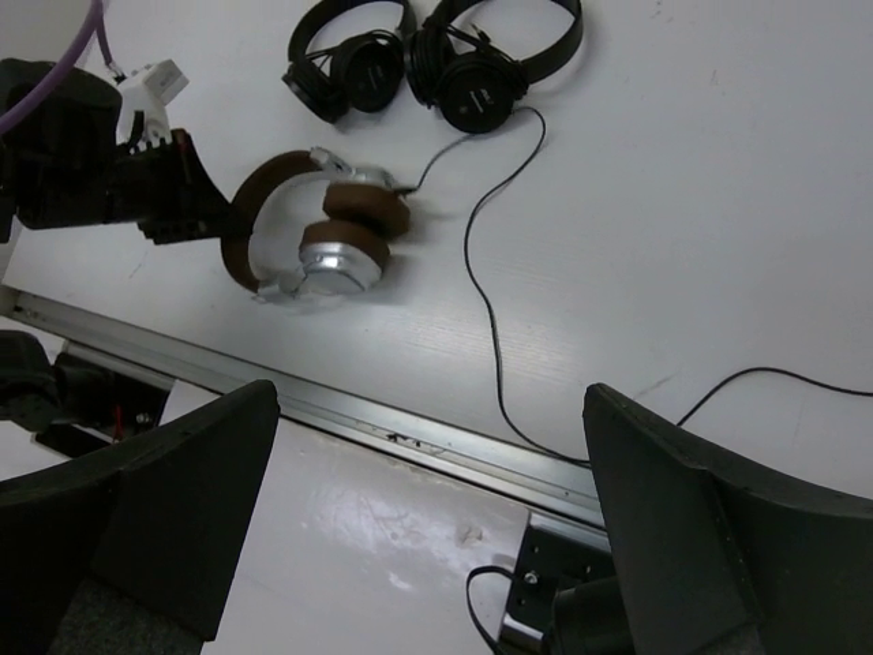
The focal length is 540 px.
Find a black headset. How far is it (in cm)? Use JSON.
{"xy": [478, 85], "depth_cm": 46.9}
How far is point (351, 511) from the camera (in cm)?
47.9
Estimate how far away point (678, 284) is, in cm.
42.3
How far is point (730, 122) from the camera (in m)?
0.43
